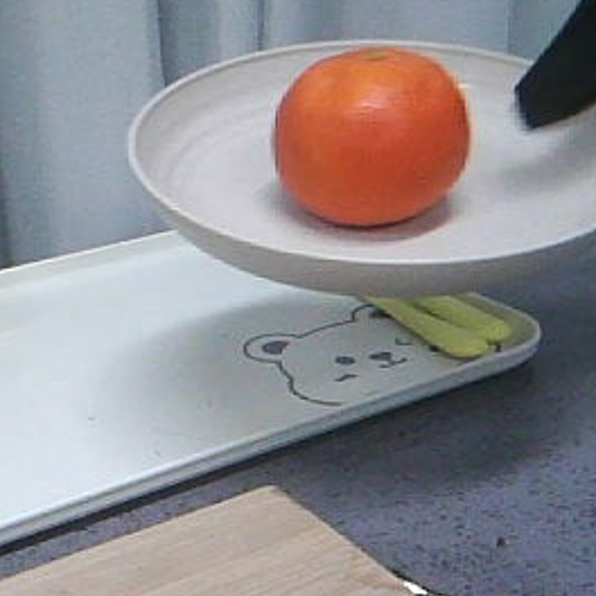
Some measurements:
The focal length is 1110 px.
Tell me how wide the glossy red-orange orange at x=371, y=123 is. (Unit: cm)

The glossy red-orange orange at x=371, y=123: about 6.9 centimeters.

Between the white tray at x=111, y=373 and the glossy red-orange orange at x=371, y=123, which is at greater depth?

That's the white tray.

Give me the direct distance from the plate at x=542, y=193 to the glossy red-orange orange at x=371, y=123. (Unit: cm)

Just about 9.3 centimeters.

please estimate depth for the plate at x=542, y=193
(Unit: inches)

Depth: 17.2 inches.

